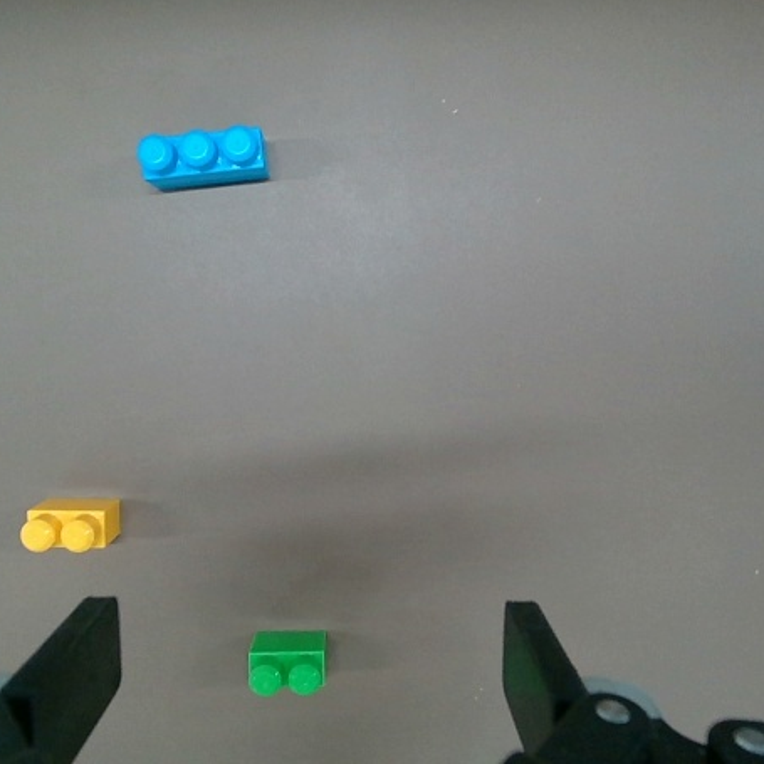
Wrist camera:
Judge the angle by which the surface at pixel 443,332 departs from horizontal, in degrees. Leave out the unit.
0
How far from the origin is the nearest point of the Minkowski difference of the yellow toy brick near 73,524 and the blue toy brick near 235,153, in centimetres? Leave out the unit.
25.5
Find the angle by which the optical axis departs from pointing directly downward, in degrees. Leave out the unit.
7
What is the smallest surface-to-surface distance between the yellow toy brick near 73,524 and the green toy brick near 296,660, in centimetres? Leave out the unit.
14.4
